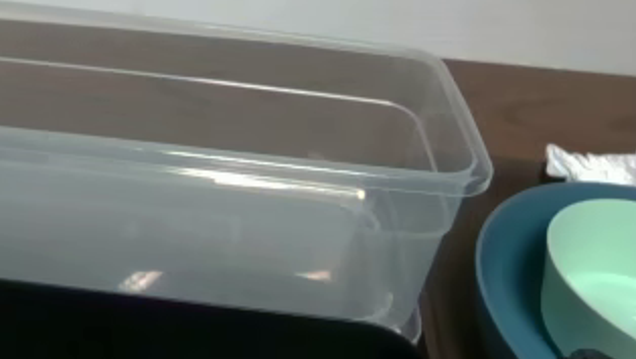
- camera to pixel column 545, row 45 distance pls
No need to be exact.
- Around 646 millimeters
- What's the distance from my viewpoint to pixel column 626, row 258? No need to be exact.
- Around 375 millimeters
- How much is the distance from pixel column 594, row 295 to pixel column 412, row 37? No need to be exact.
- Around 325 millimeters
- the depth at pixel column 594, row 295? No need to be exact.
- Around 367 millimeters
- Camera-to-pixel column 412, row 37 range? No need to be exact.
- Around 621 millimeters
